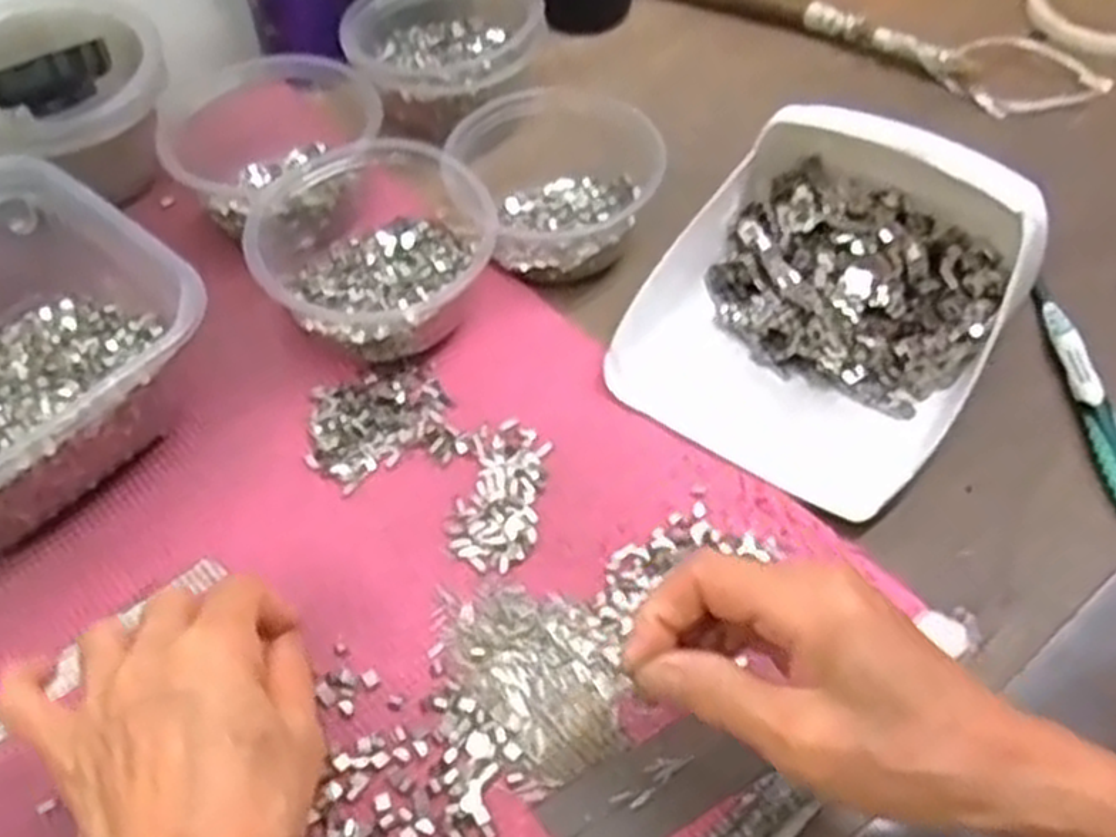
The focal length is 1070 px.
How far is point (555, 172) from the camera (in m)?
0.55
